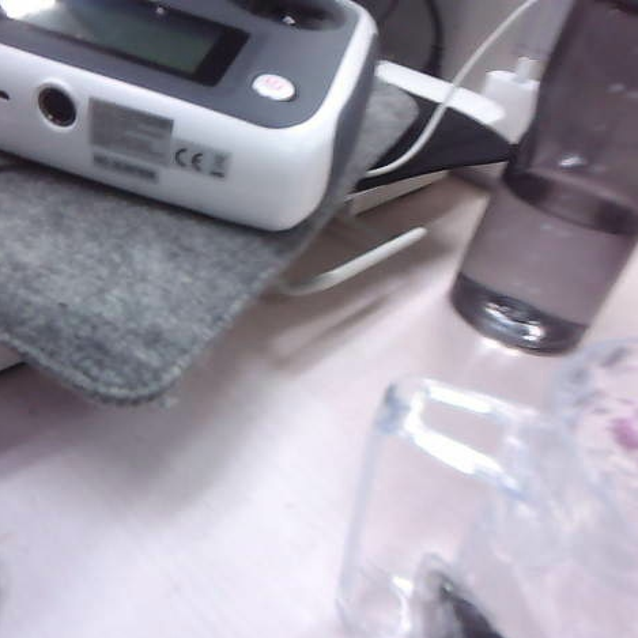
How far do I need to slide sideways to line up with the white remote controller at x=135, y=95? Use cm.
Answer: left: 3.2 centimetres
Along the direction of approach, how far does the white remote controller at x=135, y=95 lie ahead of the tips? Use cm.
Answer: around 13.0 centimetres
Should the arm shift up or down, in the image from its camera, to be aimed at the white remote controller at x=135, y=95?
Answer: up
